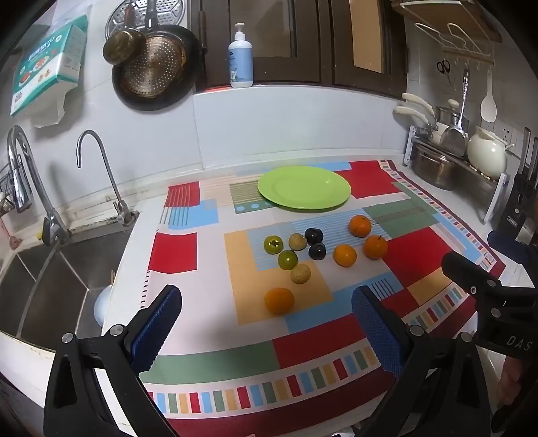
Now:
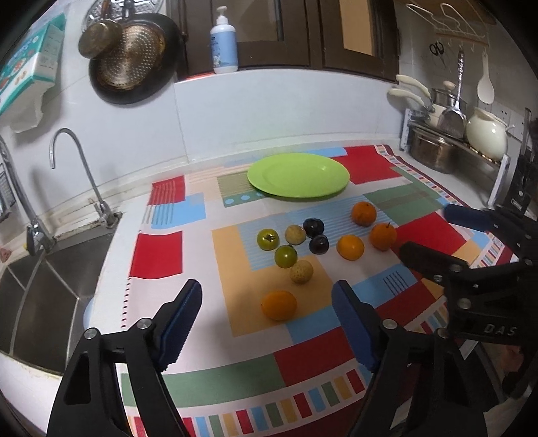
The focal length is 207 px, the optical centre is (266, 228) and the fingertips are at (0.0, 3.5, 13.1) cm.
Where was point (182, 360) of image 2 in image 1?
[192, 343]
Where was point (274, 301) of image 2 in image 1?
[275, 297]
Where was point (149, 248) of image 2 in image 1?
[166, 246]
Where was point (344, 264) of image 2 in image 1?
[338, 270]
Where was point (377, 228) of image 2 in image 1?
[370, 239]
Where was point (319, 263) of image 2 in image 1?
[316, 267]
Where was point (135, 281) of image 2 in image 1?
[153, 274]
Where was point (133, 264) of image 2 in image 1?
[152, 259]
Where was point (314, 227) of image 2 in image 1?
[314, 236]
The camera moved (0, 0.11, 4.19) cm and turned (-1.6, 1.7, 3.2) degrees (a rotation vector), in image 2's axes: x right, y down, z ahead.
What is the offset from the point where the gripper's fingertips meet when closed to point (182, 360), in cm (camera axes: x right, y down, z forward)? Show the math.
Same point in image 1: (192, 343)
Lens distortion: too large to triangulate
Estimated depth ≈ 16.5 cm
Right of the camera ≈ -8.5 cm
Down from the camera ≈ 13.4 cm
Offset = (right, down, depth) − fingertips = (-8.5, 13.4, 16.5) − (0.0, 3.5, 13.1) = (-8.5, 9.9, 3.4) cm
If I closed now, would that point be between the fingertips? no
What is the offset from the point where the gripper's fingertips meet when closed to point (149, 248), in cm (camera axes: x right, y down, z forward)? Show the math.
Same point in image 1: (166, 246)
Lens distortion: too large to triangulate
Estimated depth ≈ 28.6 cm
Right of the camera ≈ -18.5 cm
Down from the camera ≈ 3.3 cm
Offset = (right, down, depth) − fingertips = (-18.5, 3.3, 28.6) − (0.0, 3.5, 13.1) = (-18.5, -0.2, 15.5) cm
If I closed now, would that point be between the fingertips? no
